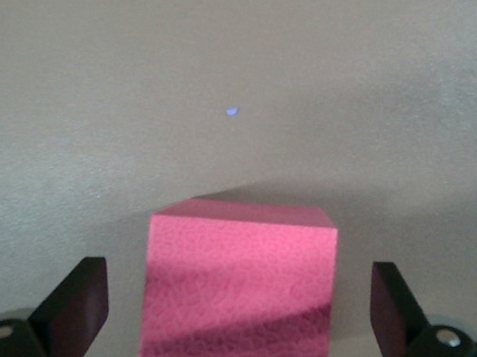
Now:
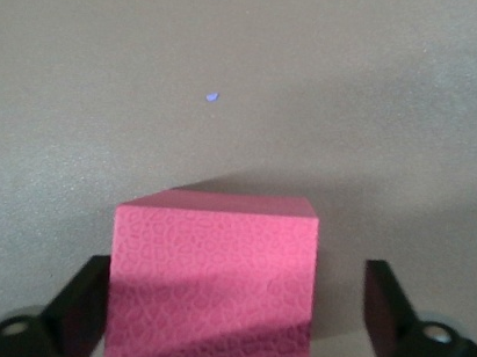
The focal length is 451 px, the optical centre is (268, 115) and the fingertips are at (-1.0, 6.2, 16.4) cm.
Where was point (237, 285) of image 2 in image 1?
[262, 289]
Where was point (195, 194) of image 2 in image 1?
[218, 203]
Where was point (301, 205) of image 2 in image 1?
[319, 216]
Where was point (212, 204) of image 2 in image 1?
[239, 214]
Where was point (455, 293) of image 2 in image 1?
[461, 299]
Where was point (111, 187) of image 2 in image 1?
[136, 195]
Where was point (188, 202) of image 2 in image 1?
[215, 211]
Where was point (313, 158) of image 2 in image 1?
[327, 170]
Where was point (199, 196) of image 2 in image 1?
[222, 206]
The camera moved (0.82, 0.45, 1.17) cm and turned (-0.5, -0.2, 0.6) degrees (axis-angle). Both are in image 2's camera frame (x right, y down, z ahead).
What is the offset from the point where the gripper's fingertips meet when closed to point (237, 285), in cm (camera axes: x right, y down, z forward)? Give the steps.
Match in image 1: (262, 289)
Lens distortion: small
Without the rotation = (262, 289) rotated by (0.5, 0.2, -0.6) degrees = (265, 285)
Parallax in x = 265 - 237 = 28 px
Pixels from centre = 265 - 268 = -3 px
Depth = (focal length * move right - pixels from centre * move ahead) / parallax = (451 * 0.82 - (-3) * 1.17) / 28 = (369.82 - (-3.51)) / 28 = 373.33 / 28 = 13.3 cm
Right of the camera = (x - centre x) * depth / focal length = (237 - 268) * 13.3 / 451 = -0.9 cm
Down from the camera = (y - centre y) * depth / focal length = (285 - 115) * 13.3 / 451 = 5.0 cm
From the fingertips = (right, down, depth) - fingertips = (-0.9, 5.0, 13.3) - (-1.0, 6.2, 16.4) = (0.1, -1.2, -3.1) cm
Between the fingers? maybe
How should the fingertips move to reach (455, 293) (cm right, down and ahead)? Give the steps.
Match in image 1: (461, 299)
Lens distortion: small
Without the rotation = (461, 299) rotated by (0.5, 0.2, -0.6) degrees = (464, 293)
Parallax in x = 464 - 455 = 9 px, too small to triangulate
Depth by eye: about 18.4 cm
Right of the camera: about 7.7 cm
Down from the camera: about 7.4 cm
From the fingertips = (right, down, depth) - fingertips = (7.7, 7.4, 18.4) - (-1.0, 6.2, 16.4) = (8.7, 1.2, 2.0) cm
Between the fingers? no
